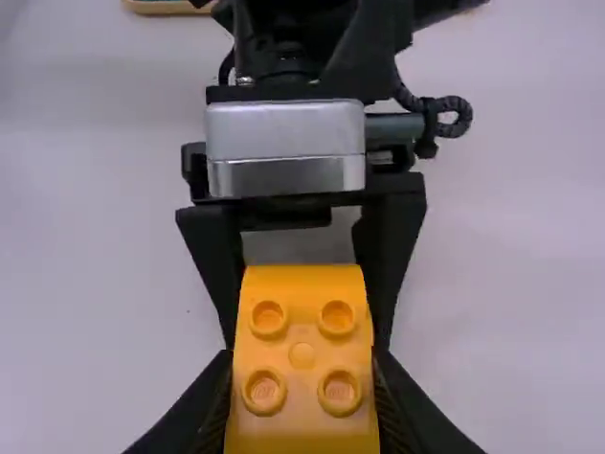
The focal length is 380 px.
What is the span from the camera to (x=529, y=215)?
0.246 metres

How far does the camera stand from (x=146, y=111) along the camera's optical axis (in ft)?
0.966

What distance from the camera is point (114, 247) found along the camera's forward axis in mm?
224

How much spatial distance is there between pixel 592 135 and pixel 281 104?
0.307 m

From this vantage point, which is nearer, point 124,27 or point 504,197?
point 504,197

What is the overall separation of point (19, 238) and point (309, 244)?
0.579 feet

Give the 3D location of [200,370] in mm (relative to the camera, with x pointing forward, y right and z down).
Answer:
(186, -51, 71)

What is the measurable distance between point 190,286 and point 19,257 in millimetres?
105

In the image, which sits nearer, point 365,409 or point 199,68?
point 365,409

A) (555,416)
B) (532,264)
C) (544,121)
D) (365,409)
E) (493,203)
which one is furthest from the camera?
(544,121)

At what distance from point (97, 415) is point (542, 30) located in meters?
0.492

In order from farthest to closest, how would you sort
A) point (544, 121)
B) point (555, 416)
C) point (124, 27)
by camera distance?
point (124, 27)
point (544, 121)
point (555, 416)

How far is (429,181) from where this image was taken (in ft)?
0.852

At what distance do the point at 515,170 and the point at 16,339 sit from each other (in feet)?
1.068

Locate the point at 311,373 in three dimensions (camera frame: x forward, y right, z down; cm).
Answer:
(8.6, 0.2, 3.4)

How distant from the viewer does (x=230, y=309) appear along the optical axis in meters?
0.154

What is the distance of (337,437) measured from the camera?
0.078 metres

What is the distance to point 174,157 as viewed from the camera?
0.267m

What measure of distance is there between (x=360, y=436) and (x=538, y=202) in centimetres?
23.6

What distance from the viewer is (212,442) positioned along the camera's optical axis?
0.227ft

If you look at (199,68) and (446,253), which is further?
(199,68)

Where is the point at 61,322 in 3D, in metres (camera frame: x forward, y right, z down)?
(0.198, -0.128, 0.051)

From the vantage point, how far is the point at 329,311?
95mm
